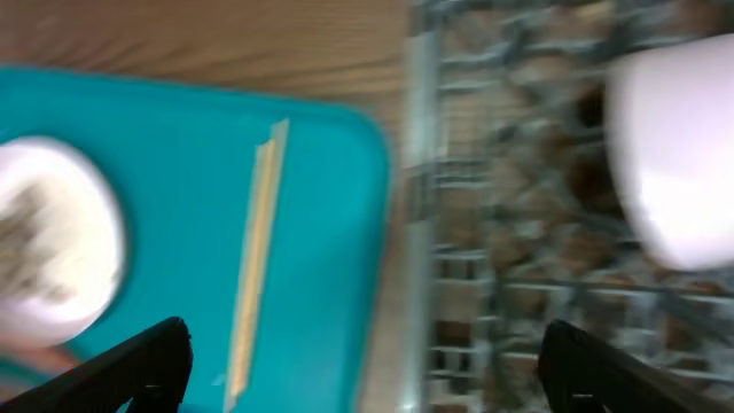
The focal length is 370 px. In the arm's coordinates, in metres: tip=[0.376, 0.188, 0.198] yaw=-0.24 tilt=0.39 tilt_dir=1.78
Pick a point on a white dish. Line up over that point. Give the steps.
White dish: at (677, 150)
Spot straight below the gripper: (409, 230)
Offset right in the picture ≈ 0.115 m
Offset up in the picture ≈ 0.054 m
Picture right, in the arm's axes = (cos(yaw), sin(yaw)) = (cos(-0.24), sin(-0.24)) = (0.971, -0.238)
Picture up, in the arm's axes = (-sin(yaw), cos(yaw)) = (0.238, 0.971)
Move = offset right * picture right + offset up * picture up = 0.115 * (0.971, -0.238) + 0.054 * (0.238, 0.971) = (0.125, 0.025) m
Goal = tip + move = (0.376, 0.188) + (0.125, 0.025) = (0.501, 0.213) m
Length of the move = sqrt(0.125^2 + 0.025^2) = 0.127 m
Lined up to begin with (within 0.02 m)? 0.127 >= 0.02, so no
